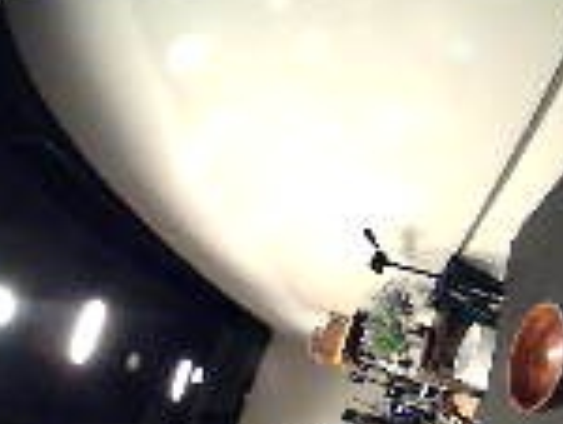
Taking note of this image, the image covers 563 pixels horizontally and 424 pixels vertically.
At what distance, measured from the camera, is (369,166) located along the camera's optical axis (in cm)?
101.2

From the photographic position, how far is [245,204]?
1.820 meters

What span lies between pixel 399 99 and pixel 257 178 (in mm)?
886

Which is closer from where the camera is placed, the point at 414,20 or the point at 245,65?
the point at 414,20

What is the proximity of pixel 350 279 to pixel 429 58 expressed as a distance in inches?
63.42

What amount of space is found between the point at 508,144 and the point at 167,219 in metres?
2.995

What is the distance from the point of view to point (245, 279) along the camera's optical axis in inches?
137.67

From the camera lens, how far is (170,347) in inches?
177.25

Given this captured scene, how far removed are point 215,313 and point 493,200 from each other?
5336mm

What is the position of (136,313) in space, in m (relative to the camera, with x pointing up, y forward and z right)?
(-1.308, 4.021, -2.155)

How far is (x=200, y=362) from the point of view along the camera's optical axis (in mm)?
5016

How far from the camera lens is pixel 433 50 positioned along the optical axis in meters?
0.573

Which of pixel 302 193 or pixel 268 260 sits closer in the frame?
pixel 302 193

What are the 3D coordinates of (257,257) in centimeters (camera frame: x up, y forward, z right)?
(-37.6, 254.4, -21.7)

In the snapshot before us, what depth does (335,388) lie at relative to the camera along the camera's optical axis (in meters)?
5.623

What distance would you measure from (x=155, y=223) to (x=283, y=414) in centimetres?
508.2

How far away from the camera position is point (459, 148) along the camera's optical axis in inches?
28.55

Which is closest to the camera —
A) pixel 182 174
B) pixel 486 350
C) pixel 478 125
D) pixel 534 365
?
pixel 534 365

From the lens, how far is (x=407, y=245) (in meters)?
1.271

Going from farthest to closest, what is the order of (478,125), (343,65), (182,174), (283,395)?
(283,395) → (182,174) → (343,65) → (478,125)

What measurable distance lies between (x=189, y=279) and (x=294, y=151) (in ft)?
13.778

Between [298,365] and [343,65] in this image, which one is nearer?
[343,65]

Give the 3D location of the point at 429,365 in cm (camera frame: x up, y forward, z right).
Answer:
(-83.2, 126.0, 75.1)
